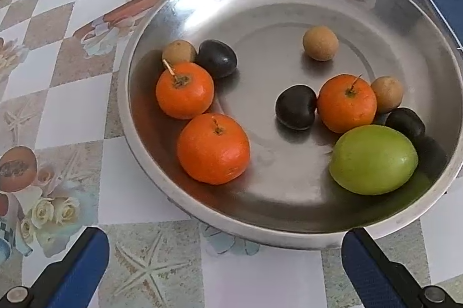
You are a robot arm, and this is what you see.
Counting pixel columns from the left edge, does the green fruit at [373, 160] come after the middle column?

Yes

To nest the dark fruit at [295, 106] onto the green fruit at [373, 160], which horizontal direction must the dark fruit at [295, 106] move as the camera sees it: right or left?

Right

